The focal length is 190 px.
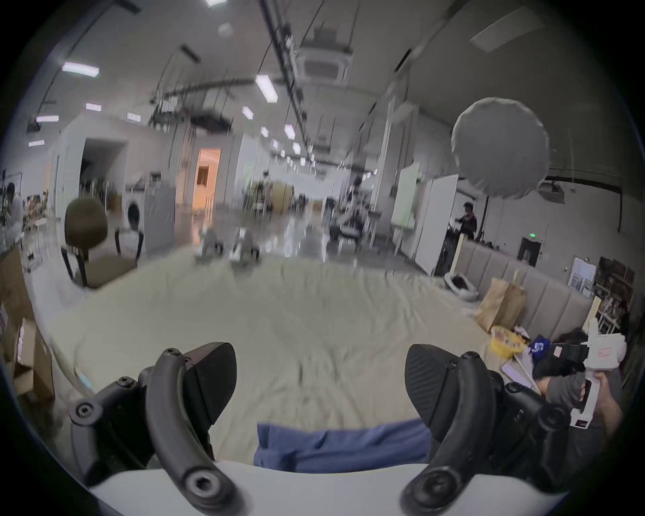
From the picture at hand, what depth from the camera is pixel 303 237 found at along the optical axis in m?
4.391

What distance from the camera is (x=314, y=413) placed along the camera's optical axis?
295 millimetres

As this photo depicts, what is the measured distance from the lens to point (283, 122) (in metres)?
6.136

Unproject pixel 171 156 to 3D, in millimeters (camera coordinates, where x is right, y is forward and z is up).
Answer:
(-5536, 4883, 3774)

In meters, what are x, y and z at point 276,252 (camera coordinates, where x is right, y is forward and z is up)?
(-0.750, 3.054, 0.108)

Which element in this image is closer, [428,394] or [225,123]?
[428,394]

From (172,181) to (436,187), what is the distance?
803.8 centimetres

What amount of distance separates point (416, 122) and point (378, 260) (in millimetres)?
5511

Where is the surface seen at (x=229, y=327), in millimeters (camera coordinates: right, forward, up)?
(-268, 489, -198)

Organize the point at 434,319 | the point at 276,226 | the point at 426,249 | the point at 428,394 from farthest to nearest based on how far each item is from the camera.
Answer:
1. the point at 276,226
2. the point at 426,249
3. the point at 434,319
4. the point at 428,394

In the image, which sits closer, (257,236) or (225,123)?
(257,236)

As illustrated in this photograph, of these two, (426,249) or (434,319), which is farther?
(426,249)

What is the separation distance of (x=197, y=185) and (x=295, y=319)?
7.847 m

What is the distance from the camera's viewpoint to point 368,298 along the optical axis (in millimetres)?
839

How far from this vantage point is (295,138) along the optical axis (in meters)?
6.605

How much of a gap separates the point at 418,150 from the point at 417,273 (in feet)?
16.782

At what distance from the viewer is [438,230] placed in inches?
114.22

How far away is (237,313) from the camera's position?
55.9 cm

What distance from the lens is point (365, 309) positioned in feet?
2.418

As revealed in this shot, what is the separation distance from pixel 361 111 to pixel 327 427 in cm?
833.8

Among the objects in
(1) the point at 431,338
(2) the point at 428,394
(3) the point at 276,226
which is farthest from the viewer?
(3) the point at 276,226

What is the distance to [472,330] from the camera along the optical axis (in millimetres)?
650

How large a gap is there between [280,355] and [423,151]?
7.623m
